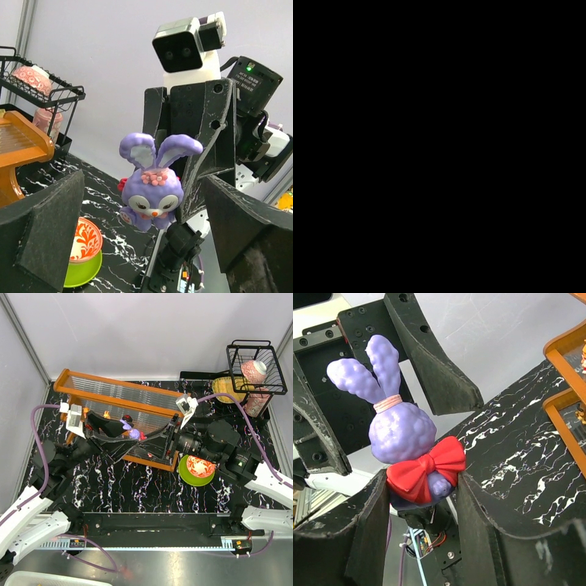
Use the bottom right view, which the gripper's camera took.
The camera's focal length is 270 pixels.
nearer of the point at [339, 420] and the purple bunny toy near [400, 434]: The purple bunny toy near [400, 434].
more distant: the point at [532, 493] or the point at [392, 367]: The point at [532, 493].
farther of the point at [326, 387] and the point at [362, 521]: The point at [326, 387].
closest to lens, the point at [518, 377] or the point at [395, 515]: The point at [395, 515].
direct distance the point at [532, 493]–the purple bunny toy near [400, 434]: 470 millimeters.
